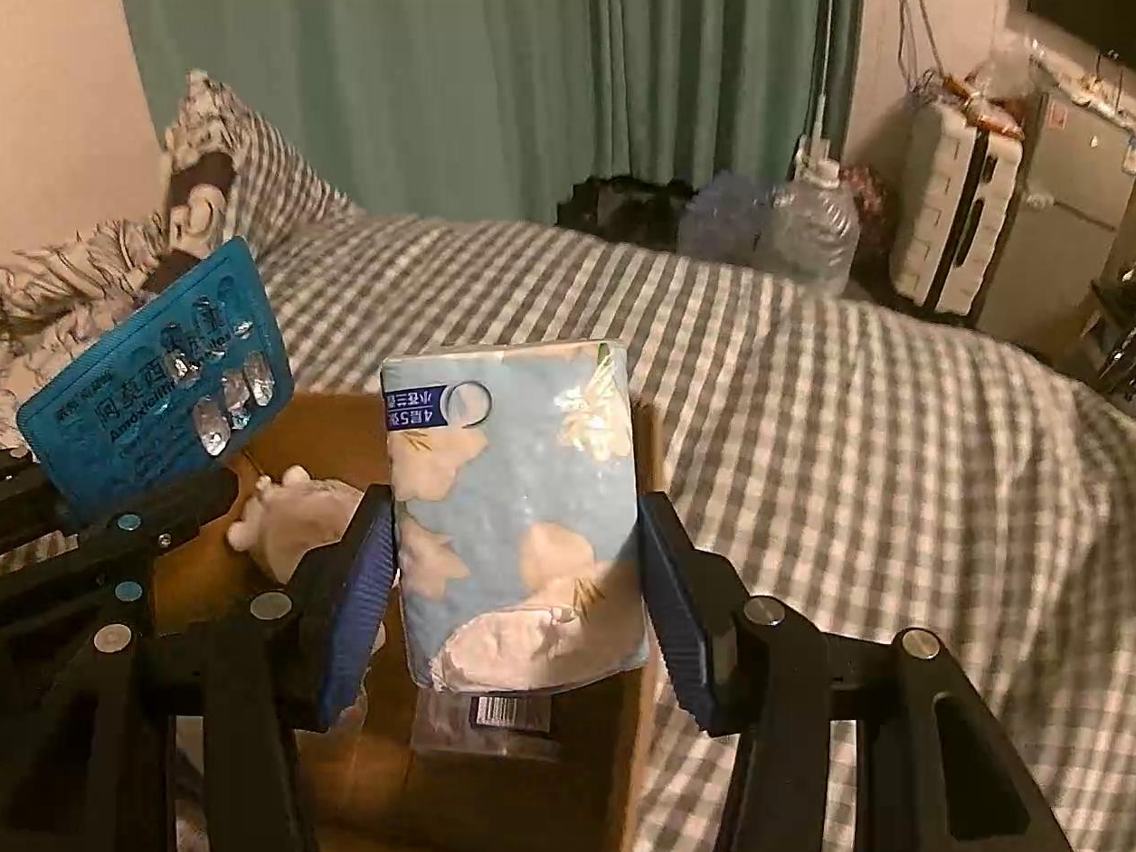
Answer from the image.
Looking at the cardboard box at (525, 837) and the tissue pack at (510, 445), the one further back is the cardboard box.
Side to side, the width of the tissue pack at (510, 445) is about 47 millimeters.
